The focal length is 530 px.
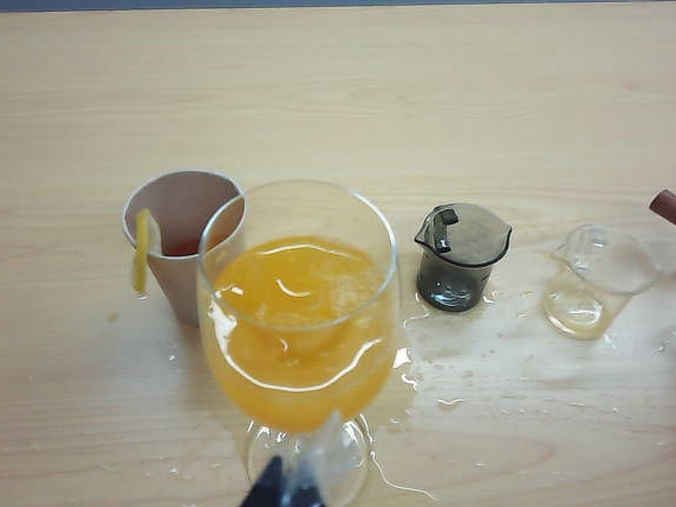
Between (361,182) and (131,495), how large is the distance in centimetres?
30.3

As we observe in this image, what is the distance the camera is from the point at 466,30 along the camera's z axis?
657 mm

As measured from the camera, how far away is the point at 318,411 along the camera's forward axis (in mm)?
192

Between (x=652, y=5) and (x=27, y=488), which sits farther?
(x=652, y=5)

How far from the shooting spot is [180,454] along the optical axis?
0.326 metres

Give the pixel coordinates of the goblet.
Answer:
(300, 322)

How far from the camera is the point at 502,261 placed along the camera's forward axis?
0.429 metres

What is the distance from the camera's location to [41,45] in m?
0.610

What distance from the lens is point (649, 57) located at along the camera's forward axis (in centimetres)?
63.1

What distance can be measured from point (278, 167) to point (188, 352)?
19.9cm

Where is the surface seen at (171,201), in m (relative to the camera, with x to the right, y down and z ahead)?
(-0.110, -0.035, 0.359)

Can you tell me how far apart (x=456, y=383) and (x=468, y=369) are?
1.4cm

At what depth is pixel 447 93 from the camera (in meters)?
0.573

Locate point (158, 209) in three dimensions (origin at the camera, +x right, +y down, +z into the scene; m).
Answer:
(-0.118, -0.029, 0.355)

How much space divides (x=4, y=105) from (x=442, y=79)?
1.479ft

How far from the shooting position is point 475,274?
359 millimetres

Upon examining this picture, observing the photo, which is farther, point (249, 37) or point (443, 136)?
point (249, 37)

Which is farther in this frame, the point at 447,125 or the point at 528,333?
the point at 447,125
